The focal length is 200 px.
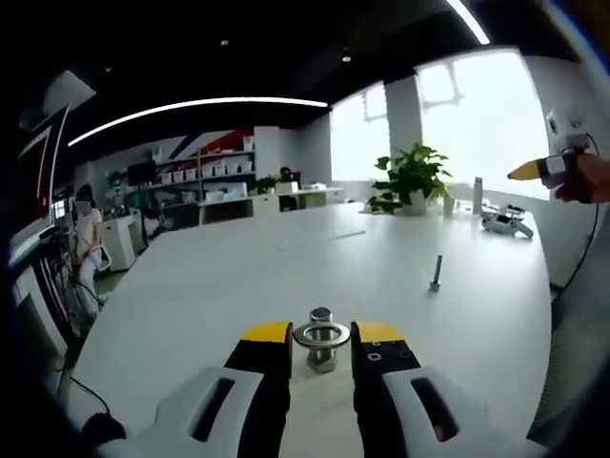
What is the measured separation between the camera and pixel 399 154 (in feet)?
8.653

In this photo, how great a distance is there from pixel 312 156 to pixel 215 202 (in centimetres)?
321.1

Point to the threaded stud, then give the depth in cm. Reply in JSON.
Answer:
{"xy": [320, 316], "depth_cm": 15.0}

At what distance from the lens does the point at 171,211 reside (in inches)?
162.65

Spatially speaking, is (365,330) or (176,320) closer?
(365,330)

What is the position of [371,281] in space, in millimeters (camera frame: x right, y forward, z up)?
(88, 324, -81)

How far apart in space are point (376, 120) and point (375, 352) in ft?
11.994

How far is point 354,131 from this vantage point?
357.6cm

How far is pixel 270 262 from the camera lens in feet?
1.388

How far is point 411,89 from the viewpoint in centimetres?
209.3

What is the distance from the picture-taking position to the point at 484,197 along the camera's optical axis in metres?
1.637

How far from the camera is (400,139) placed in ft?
8.329

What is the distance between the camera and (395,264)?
1.237 ft

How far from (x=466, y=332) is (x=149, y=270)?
635mm

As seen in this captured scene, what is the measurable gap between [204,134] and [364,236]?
5577 mm

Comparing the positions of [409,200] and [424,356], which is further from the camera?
[409,200]

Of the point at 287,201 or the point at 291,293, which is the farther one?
the point at 287,201

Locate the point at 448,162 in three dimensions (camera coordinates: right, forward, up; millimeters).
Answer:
(1573, 1971, 849)
